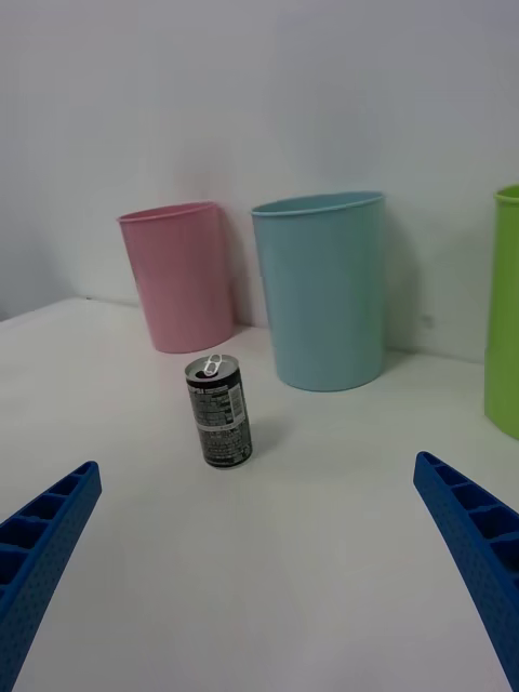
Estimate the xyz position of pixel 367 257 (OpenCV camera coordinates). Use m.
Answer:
(0.125, -0.102, 0.474)

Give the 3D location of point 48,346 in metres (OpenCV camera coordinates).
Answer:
(-0.408, -0.006, 0.834)

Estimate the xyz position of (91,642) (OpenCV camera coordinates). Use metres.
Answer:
(-0.110, 0.197, 0.282)

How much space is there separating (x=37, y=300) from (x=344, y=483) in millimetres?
1181

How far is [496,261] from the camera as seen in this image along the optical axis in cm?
37.8

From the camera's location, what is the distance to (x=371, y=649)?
0.255 m

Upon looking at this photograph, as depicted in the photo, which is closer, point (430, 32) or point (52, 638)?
point (52, 638)

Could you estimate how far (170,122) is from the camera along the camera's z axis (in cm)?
69.3

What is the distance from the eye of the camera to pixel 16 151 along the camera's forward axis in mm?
998

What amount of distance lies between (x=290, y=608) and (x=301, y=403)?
0.860 ft

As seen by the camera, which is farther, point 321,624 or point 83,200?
point 83,200

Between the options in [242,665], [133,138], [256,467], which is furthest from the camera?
[133,138]

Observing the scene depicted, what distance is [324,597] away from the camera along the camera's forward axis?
28.9 centimetres

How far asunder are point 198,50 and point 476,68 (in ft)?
1.266

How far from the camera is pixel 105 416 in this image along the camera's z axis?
0.555 m

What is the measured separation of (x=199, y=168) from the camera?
2.295ft

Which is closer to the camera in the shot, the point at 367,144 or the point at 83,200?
the point at 367,144

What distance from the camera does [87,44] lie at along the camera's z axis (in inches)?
28.63

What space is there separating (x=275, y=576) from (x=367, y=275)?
325 mm

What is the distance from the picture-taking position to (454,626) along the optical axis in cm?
26.0

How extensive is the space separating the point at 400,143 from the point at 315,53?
0.155 meters

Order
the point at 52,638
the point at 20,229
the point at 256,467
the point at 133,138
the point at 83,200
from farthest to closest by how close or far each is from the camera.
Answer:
the point at 20,229 > the point at 83,200 > the point at 133,138 > the point at 256,467 > the point at 52,638

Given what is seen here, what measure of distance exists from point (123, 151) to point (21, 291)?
2.423 feet
